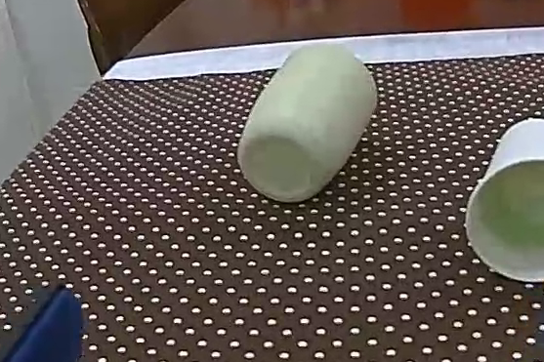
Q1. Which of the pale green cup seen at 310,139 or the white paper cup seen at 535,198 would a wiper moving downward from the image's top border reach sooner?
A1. The pale green cup

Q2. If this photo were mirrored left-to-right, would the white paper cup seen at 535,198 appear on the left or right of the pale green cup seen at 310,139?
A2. Left

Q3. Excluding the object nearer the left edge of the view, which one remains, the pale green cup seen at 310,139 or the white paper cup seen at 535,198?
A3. The white paper cup

